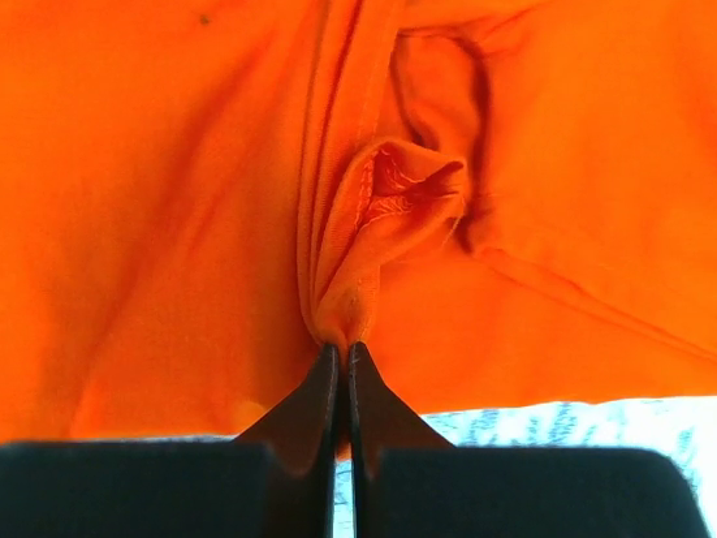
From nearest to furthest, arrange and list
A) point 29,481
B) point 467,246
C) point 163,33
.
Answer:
1. point 29,481
2. point 163,33
3. point 467,246

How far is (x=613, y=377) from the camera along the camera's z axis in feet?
0.69

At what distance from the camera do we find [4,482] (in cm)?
3.2

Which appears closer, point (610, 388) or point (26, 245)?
point (26, 245)

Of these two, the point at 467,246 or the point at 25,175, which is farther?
the point at 467,246

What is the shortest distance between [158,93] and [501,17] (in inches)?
4.49

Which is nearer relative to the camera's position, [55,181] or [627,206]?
[55,181]

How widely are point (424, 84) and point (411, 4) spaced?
1.01 inches

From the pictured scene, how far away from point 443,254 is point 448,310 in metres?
0.02

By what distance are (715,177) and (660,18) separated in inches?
2.61

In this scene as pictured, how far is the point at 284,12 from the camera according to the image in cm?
15.4

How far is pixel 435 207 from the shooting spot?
0.528ft

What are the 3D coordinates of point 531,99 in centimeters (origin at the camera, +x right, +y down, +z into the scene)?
(6.0, -5.8, 17.9)

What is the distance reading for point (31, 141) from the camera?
0.15m

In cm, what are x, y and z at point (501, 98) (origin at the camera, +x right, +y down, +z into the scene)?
(4.9, -5.8, 17.7)

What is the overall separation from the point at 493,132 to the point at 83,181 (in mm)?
134

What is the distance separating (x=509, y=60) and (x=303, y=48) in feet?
0.24

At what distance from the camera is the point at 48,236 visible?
15.4 cm

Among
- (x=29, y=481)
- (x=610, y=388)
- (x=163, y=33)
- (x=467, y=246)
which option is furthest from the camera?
(x=610, y=388)

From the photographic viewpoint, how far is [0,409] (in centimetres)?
15.5

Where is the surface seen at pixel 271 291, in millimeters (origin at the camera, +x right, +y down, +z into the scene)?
(-28, 7, 165)

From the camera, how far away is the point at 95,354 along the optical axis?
16.0cm

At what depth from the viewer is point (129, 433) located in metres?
0.16
